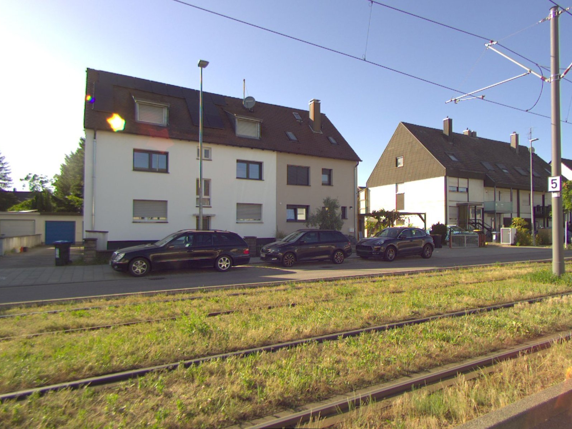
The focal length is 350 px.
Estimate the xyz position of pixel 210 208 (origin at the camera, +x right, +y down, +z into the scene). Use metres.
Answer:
(-4.78, -0.38, 22.59)

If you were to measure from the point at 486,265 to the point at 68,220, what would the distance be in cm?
3463

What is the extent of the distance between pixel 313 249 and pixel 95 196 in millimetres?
12703

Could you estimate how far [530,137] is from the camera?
1143 inches

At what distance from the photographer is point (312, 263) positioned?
48.2 feet

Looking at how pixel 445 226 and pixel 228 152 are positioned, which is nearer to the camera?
pixel 228 152

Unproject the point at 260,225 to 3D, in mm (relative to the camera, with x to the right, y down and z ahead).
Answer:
(-1751, 703, 24170)

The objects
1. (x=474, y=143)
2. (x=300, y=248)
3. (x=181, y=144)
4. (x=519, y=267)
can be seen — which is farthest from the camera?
(x=474, y=143)

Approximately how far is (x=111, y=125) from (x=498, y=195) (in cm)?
3714

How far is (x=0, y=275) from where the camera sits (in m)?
11.0

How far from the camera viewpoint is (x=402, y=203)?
37604 mm

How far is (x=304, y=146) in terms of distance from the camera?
85.2 feet

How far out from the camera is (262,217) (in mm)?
24290

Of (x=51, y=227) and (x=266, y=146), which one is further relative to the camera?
(x=51, y=227)

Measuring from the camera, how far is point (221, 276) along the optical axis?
35.4 ft

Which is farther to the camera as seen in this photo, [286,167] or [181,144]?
[286,167]

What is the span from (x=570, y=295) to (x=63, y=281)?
12.6 m

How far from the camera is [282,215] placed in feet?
81.9

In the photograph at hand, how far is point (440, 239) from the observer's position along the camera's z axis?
1155 inches

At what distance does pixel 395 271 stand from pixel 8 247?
20737mm

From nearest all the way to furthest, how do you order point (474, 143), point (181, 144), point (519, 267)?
point (519, 267) → point (181, 144) → point (474, 143)

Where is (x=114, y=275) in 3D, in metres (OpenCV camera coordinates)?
(-5.46, 1.87, 11.36)

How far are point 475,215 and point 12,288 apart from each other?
37.5 metres
